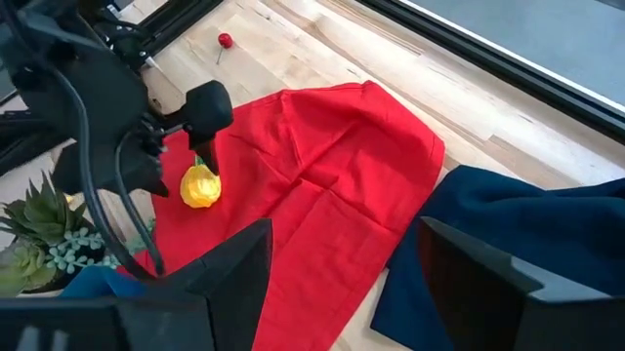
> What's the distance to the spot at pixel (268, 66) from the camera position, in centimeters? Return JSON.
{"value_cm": 49.8}
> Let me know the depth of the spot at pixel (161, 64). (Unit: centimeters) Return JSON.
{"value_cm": 55.7}
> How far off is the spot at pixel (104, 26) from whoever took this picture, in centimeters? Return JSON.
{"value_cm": 52.8}
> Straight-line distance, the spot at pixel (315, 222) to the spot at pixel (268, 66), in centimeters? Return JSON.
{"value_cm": 27.1}
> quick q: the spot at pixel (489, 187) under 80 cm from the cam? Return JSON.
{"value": true}
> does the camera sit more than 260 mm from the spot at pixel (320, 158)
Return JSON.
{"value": true}
